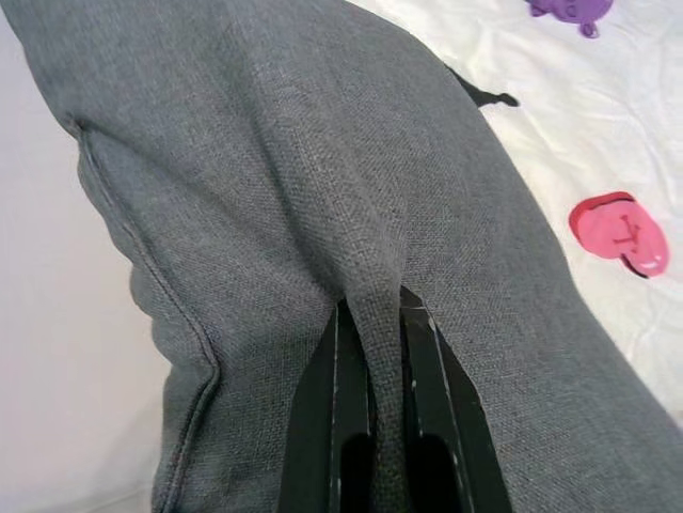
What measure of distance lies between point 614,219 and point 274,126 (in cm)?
33.3

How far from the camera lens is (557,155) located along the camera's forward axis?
1.247 feet

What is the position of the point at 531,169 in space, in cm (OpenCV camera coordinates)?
(15.4, -7.2, 36.7)

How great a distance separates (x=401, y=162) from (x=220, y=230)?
5.7 centimetres

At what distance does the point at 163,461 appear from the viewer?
10.7 centimetres

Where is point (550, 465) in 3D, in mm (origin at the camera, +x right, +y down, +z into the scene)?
(49, 51, 107)

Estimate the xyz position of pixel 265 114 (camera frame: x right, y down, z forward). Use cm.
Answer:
(-2.1, -3.7, 11.5)

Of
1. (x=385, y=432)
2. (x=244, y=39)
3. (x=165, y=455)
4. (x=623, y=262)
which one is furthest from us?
(x=623, y=262)

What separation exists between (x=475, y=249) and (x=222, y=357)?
0.274ft

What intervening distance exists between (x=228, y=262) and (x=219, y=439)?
4.5 centimetres

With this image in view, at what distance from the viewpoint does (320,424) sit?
0.069 m

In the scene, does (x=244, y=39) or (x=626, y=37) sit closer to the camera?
(x=244, y=39)

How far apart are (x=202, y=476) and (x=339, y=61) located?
126mm

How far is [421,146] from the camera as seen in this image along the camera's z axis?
144 mm

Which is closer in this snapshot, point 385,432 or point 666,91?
point 385,432

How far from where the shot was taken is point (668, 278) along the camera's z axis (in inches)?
13.07

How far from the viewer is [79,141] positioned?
15.4 centimetres

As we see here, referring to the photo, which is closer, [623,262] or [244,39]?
[244,39]

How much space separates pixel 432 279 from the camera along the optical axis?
0.413 feet

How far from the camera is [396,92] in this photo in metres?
0.154

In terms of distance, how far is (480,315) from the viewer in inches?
5.05

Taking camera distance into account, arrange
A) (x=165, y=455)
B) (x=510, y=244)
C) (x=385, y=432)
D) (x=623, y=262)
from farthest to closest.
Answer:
1. (x=623, y=262)
2. (x=510, y=244)
3. (x=165, y=455)
4. (x=385, y=432)

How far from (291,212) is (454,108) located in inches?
4.05
